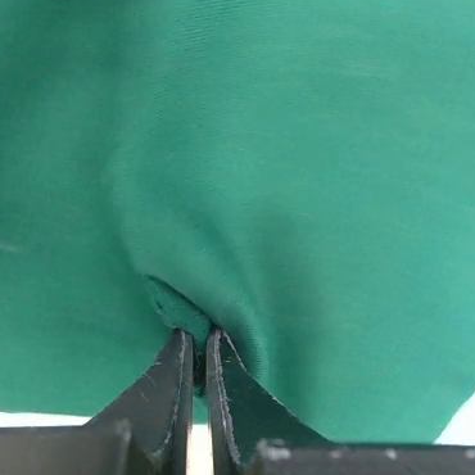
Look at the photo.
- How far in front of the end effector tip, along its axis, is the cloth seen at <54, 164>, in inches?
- 1.1 inches
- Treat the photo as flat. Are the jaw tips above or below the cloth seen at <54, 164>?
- below
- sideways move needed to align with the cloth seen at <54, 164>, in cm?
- left: 3.9 centimetres
